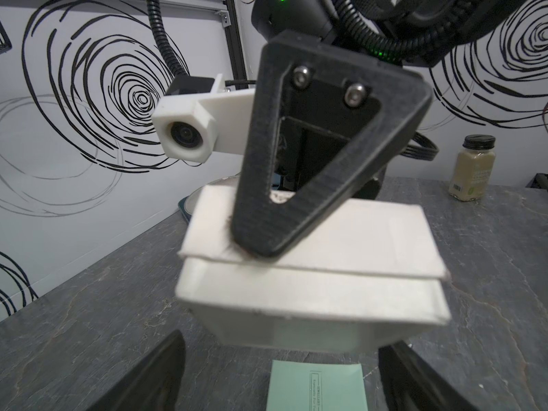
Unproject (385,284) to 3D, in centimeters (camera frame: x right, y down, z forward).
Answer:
(3.1, 2.0, 6.2)

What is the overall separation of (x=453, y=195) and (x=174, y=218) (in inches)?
23.61

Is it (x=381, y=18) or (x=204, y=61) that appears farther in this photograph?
(x=204, y=61)

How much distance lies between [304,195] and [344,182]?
1.3 centimetres

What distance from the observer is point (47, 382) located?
0.873 feet

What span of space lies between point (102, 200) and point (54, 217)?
0.075m

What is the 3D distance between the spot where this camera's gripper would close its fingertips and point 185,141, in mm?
123

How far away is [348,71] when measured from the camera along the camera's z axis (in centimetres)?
8.2

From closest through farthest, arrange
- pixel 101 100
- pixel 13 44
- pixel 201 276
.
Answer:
pixel 201 276 → pixel 13 44 → pixel 101 100

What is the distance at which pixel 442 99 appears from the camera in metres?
0.487

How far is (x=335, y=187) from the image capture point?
0.068 metres

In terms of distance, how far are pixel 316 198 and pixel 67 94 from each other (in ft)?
1.789

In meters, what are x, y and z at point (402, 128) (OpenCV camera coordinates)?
(0.042, -0.023, 0.074)

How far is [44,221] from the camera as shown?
419 millimetres

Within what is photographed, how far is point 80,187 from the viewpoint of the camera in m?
0.455

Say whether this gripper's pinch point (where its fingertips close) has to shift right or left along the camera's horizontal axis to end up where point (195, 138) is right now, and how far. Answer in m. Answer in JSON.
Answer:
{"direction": "left", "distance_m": 0.054}

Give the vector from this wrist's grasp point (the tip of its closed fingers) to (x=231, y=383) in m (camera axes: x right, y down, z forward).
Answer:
(-0.046, 0.116, 0.137)

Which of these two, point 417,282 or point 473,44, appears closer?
point 417,282

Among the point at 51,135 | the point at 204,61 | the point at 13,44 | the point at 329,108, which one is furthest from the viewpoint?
the point at 204,61

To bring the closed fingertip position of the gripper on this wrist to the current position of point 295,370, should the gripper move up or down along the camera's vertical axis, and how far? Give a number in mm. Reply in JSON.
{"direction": "down", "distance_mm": 87}

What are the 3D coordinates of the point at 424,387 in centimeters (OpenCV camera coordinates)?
(4.3, 4.8, 6.3)

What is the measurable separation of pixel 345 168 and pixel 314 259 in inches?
1.08

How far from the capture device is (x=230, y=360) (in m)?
0.251

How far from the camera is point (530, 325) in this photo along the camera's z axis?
226 millimetres

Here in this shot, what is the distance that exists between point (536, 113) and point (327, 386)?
0.598 meters

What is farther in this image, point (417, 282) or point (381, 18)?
point (381, 18)

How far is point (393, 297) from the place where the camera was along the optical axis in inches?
2.39
